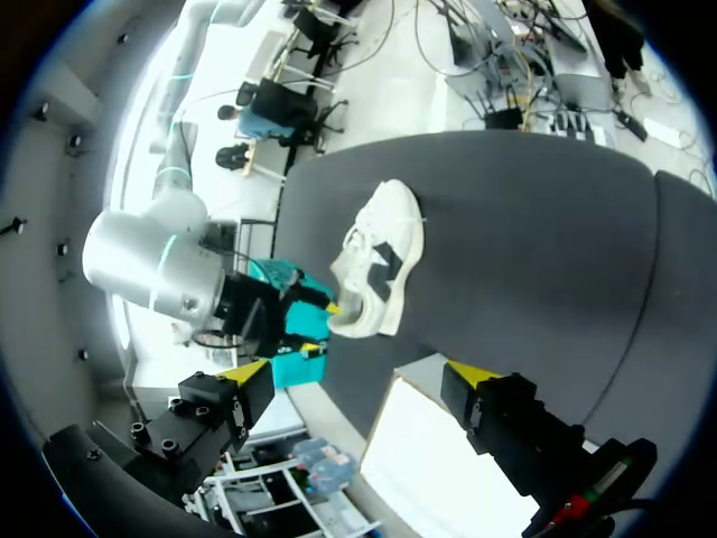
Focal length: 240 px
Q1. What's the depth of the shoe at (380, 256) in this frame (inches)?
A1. 15.0 inches

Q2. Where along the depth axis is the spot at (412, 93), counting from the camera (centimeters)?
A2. 129.3 centimeters

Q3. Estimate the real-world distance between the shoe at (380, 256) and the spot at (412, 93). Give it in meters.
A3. 1.597 meters

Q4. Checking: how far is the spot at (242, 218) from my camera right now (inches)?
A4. 112.4 inches

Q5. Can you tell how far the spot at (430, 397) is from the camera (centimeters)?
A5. 25.3 centimeters

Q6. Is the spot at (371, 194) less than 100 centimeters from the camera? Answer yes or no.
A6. yes

